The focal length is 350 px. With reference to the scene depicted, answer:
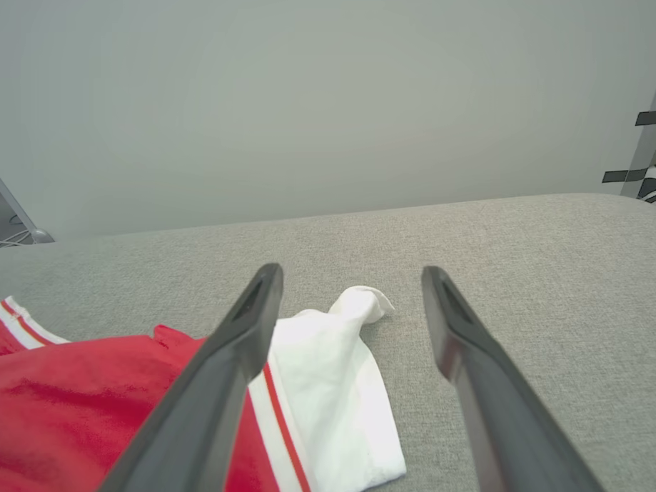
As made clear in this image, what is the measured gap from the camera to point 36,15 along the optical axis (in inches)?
19.81

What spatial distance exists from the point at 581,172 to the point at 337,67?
417 millimetres

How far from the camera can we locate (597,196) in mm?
395

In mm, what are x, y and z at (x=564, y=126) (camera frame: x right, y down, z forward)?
(352, -178, 498)

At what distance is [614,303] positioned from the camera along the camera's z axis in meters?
0.246

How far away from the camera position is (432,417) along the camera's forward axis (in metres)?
0.198

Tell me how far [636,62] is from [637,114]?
76mm

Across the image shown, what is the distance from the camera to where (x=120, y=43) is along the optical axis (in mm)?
514

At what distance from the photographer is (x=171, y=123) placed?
0.583 m

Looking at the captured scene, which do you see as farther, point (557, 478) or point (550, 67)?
point (550, 67)

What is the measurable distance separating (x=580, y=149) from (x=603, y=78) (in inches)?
4.09

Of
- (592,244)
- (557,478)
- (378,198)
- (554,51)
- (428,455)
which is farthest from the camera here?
(378,198)

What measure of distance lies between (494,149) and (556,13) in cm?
18.7

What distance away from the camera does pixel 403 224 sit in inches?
14.92

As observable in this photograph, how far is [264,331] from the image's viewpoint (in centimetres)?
8.7

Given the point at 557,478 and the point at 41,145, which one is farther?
the point at 41,145

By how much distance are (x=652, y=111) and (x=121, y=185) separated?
889mm

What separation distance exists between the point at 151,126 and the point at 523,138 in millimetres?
600

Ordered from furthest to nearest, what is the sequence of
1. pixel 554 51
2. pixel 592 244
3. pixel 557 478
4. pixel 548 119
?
pixel 548 119 → pixel 554 51 → pixel 592 244 → pixel 557 478

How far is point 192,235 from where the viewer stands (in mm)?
423

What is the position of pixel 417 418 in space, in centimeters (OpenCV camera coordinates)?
(5.1, 9.9, 19.9)

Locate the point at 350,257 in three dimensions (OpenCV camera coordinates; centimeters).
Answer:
(2.1, 1.1, 33.3)

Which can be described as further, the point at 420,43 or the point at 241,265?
the point at 420,43
